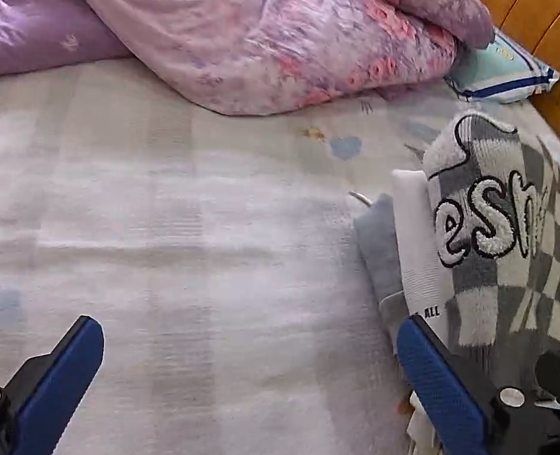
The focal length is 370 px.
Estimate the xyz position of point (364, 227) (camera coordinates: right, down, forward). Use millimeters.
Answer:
(116, 0, 500)

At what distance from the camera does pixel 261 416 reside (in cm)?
34.6

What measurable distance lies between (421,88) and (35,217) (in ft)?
2.643

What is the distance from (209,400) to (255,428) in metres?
0.056

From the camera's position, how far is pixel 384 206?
50.5cm

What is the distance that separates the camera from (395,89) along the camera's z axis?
73.8cm

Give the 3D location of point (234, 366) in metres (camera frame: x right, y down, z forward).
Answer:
(-0.046, 0.146, 0.369)

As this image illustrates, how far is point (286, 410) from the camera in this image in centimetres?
35.6

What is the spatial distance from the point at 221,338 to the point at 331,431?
15.8 centimetres

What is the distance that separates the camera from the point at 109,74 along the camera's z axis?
0.579m

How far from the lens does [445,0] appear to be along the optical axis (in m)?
0.615

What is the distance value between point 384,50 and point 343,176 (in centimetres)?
27.4

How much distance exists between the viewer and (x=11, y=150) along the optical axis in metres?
0.444

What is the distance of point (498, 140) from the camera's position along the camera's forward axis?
29.9 centimetres

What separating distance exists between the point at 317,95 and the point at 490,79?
22.17 inches

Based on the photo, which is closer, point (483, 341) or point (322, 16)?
point (483, 341)

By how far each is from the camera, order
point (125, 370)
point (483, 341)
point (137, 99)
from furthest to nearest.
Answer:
point (137, 99), point (125, 370), point (483, 341)

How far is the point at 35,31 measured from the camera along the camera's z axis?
518 mm

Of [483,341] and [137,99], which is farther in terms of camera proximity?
[137,99]

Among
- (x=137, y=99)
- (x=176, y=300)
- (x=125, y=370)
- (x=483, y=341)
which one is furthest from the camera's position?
(x=137, y=99)

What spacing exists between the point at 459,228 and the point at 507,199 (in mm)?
55

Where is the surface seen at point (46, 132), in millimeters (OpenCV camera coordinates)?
(-362, -147, 479)

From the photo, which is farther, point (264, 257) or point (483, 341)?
point (264, 257)
